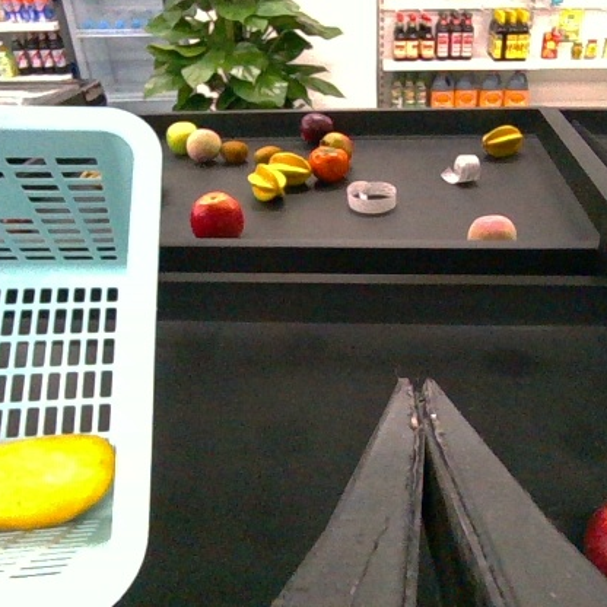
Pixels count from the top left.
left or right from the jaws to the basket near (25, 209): left
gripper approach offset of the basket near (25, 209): 31 centimeters
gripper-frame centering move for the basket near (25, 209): left: 25 centimeters and down: 11 centimeters
